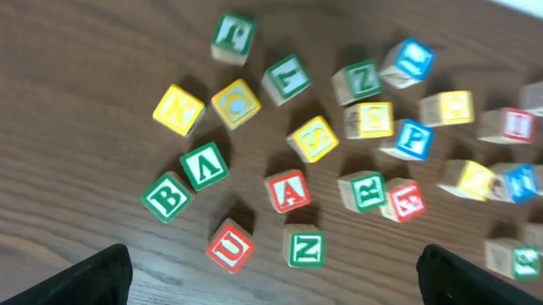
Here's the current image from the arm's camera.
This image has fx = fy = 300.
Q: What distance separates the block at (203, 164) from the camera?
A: 238 millimeters
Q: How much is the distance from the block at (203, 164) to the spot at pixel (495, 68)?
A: 319 millimeters
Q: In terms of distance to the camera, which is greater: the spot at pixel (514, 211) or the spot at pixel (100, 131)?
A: the spot at pixel (514, 211)
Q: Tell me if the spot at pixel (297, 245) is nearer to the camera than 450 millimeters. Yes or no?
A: yes
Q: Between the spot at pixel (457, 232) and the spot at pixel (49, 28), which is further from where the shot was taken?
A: the spot at pixel (457, 232)
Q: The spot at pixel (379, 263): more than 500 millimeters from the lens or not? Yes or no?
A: no
